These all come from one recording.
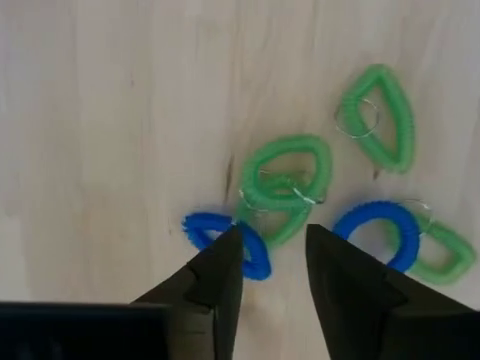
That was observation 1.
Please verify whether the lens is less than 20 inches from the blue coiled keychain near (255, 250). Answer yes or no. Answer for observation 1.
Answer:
yes
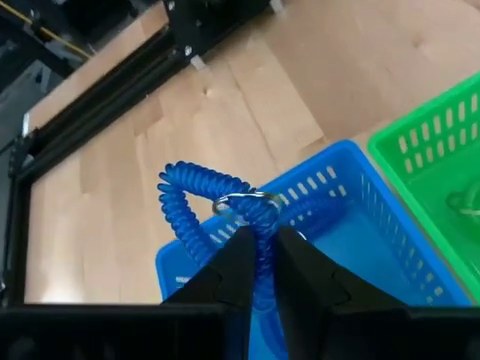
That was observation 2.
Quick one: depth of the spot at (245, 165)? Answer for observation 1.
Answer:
The depth of the spot at (245, 165) is 7.5 inches.
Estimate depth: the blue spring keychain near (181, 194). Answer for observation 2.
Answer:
Along the camera's viewing axis, the blue spring keychain near (181, 194) is 4.9 inches out.
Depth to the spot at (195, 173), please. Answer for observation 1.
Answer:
Seen from the camera, the spot at (195, 173) lies at a depth of 8.0 inches.
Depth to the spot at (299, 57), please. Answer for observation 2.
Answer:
Along the camera's viewing axis, the spot at (299, 57) is 12.2 inches out.
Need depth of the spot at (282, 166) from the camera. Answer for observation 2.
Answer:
The camera's distance to the spot at (282, 166) comes out to 10.7 inches.
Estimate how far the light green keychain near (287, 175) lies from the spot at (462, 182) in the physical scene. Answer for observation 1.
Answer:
The distance separating the spot at (462, 182) and the light green keychain near (287, 175) is roughly 4.1 inches.
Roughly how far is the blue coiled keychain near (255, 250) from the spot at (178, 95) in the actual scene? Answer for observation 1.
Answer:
A straight line from the blue coiled keychain near (255, 250) to the spot at (178, 95) would be 4.1 inches long.
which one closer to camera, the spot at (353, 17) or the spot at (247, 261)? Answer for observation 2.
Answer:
Between the spot at (353, 17) and the spot at (247, 261), the one closer to the camera is the spot at (247, 261).
